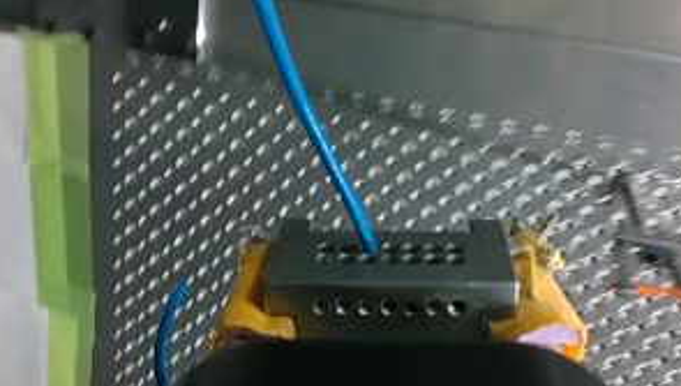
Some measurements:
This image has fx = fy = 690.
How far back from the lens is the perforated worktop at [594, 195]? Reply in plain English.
The image puts the perforated worktop at [594, 195] at a depth of 43.0 centimetres.
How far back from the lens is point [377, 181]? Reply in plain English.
The image puts point [377, 181] at a depth of 46.9 centimetres.
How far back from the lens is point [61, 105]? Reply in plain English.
The image puts point [61, 105] at a depth of 52.1 centimetres.
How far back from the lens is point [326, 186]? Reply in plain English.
The image puts point [326, 186] at a depth of 48.0 centimetres.
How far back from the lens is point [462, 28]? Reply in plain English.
The image puts point [462, 28] at a depth of 42.7 centimetres.
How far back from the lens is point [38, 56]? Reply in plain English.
The image puts point [38, 56] at a depth of 51.7 centimetres.
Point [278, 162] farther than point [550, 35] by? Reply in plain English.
The offset in depth of point [278, 162] relative to point [550, 35] is 7.3 centimetres.
